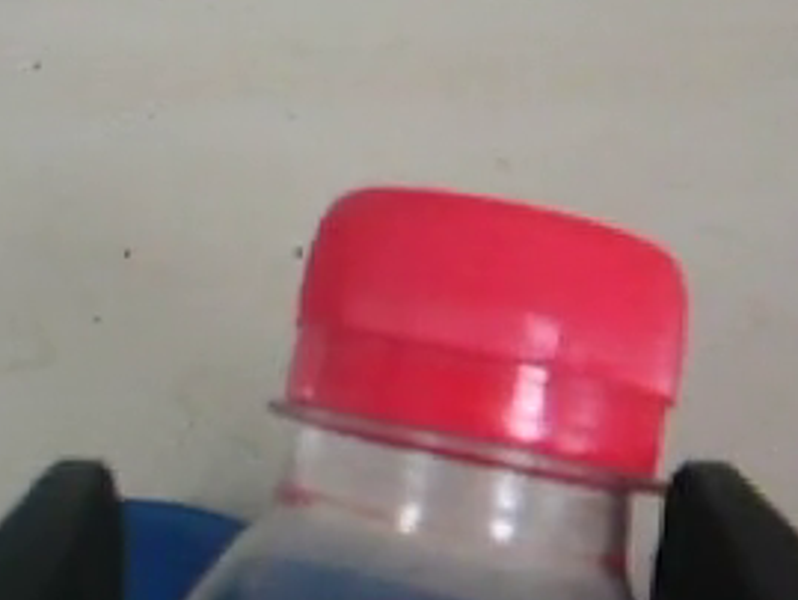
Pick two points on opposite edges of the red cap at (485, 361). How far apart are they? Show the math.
True size ≈ 1.6 cm
Endpoints: (468, 448), (517, 204)
Size in the image = sqrt((517 - 468)^2 + (448 - 204)^2) = 249 px
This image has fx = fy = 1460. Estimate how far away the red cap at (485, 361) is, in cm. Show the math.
Depth = focal length * true size / size in the image = 1460 * 1.6 / 249 = 9.4 cm
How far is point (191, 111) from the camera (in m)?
0.237
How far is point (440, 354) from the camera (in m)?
0.096
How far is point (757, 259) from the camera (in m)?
0.162
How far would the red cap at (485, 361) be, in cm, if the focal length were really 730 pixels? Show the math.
Depth = focal length * true size / size in the image = 730 * 1.6 / 249 = 4.7 cm
